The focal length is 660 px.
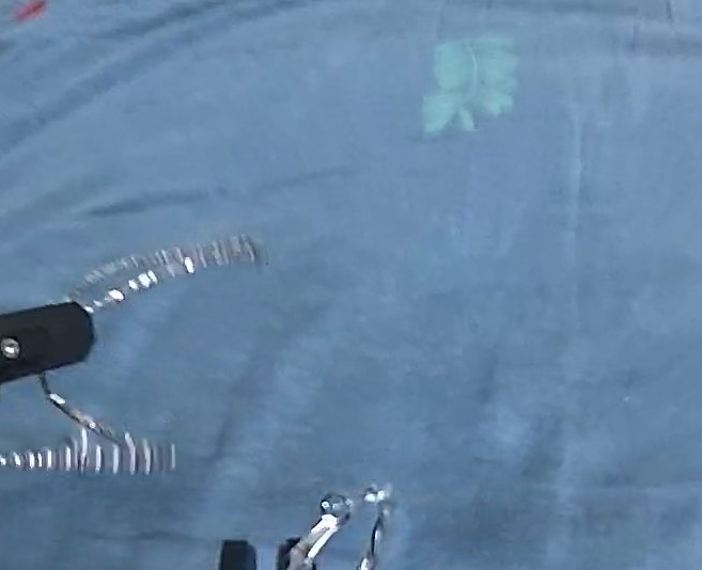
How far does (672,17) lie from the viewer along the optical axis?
352 mm

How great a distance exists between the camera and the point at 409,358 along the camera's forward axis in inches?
8.43

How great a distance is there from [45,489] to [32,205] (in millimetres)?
186

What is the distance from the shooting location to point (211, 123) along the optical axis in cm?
34.5

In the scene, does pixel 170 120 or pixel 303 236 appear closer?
pixel 303 236

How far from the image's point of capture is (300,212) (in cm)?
27.5

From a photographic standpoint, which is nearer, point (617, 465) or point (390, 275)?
point (617, 465)

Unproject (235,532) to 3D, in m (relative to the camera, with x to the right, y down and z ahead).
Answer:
(-0.033, 0.073, 0.181)

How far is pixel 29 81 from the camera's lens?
47.0 cm

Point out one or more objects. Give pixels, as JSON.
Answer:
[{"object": "twisted silver hoop", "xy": [314, 538]}]

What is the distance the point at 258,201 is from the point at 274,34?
18.0cm

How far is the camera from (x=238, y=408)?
0.212 m

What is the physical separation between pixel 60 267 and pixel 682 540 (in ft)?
0.896

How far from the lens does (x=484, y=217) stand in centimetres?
25.5

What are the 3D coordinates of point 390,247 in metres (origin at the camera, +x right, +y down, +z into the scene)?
(0.015, -0.015, 0.252)

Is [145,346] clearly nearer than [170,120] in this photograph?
Yes

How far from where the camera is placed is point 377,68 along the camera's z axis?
1.154 ft

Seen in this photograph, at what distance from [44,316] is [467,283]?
142 mm
